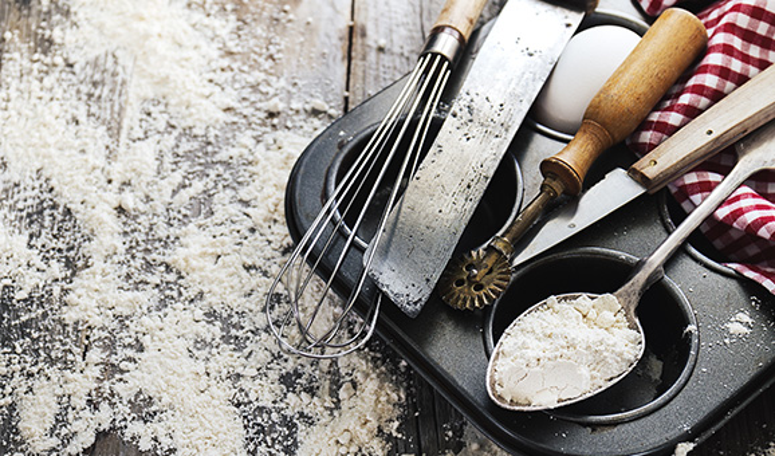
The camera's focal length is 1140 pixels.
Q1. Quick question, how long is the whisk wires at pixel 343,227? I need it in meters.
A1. About 0.128 meters.

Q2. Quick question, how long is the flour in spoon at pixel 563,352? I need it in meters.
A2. About 0.050 meters.

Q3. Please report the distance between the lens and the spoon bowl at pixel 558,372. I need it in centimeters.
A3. About 38.7 centimeters.

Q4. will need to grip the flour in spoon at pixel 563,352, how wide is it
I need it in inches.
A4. About 1.3 inches.

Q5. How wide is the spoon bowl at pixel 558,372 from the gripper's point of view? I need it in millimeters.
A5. About 36 millimeters.

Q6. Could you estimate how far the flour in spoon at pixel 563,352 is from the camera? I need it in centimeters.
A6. About 38.9 centimeters.

